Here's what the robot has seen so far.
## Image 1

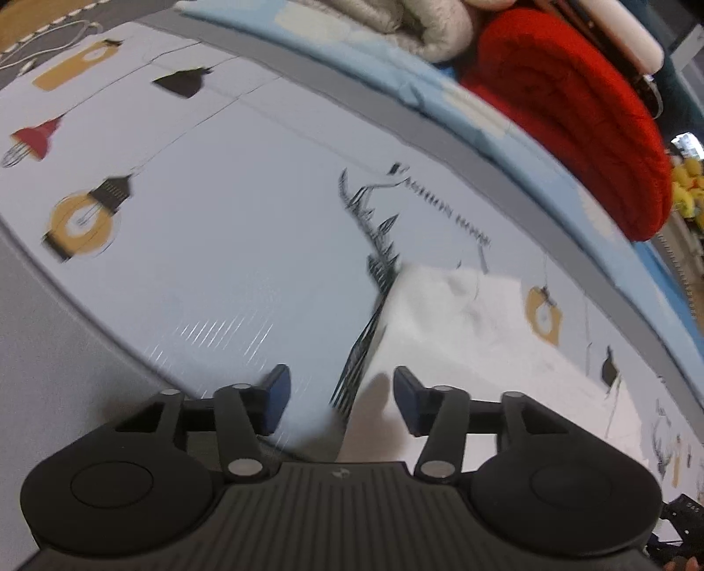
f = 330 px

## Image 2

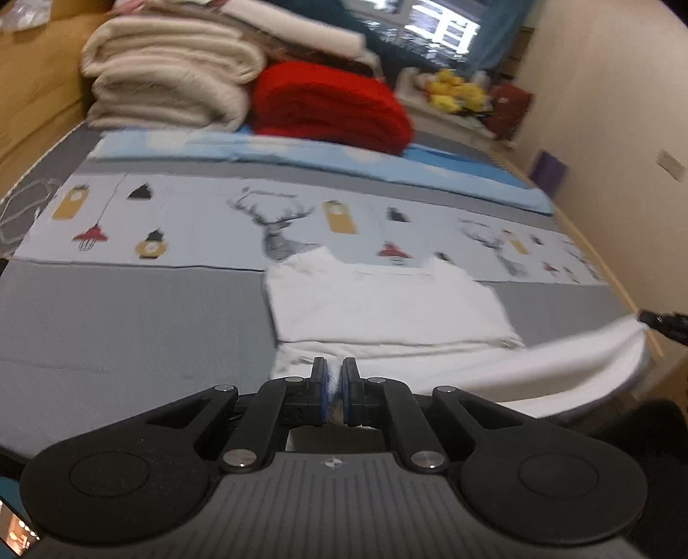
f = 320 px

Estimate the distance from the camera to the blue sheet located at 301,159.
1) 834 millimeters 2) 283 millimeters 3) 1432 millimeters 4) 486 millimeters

1

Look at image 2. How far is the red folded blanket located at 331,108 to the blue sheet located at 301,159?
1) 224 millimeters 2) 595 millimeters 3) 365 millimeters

1

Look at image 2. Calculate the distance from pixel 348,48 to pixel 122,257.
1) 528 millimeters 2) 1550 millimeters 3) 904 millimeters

3

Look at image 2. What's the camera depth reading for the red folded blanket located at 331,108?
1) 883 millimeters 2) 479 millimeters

1

